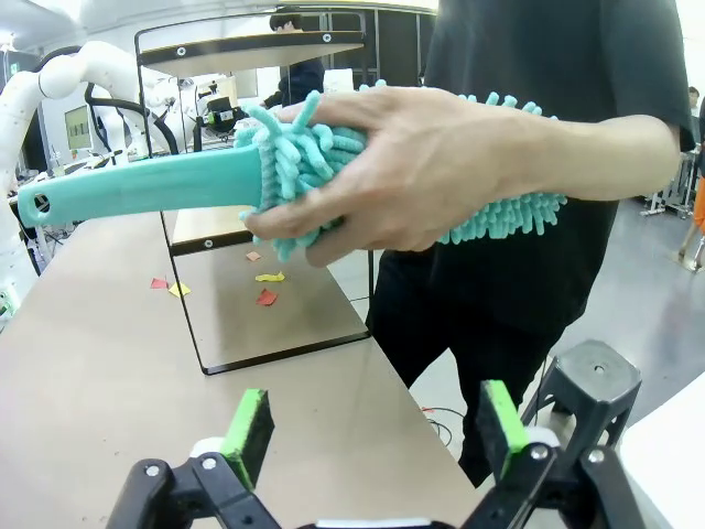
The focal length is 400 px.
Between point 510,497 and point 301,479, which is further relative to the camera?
point 301,479

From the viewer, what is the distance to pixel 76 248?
887 millimetres

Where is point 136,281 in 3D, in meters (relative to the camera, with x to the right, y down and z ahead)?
(-0.382, 0.011, 0.688)

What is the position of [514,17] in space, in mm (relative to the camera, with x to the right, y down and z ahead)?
(185, -274, 336)

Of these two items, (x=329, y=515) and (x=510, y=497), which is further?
(x=329, y=515)

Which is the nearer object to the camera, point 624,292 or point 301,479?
point 301,479

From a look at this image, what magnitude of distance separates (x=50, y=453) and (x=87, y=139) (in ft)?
10.155

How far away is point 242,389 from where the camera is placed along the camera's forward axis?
0.430m

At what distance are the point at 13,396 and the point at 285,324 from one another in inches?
17.08

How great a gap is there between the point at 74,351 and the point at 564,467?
25.14 inches

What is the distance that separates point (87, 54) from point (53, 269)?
0.592 m

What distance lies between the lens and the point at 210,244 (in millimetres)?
388

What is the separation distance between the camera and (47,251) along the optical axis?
7.254 ft

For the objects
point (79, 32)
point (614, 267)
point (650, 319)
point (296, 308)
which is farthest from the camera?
point (79, 32)

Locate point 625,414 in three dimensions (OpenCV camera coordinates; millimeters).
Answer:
(894, 438, 987)

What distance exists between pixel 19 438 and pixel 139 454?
0.667 ft

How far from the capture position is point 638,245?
7.527ft

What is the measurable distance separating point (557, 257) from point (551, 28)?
0.887ft

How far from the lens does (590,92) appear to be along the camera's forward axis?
1.055 ft

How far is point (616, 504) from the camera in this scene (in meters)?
0.067

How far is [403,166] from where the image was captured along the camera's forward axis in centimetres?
19.4

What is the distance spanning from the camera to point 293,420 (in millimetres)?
386

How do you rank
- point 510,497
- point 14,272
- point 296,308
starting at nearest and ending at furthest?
point 510,497 < point 296,308 < point 14,272
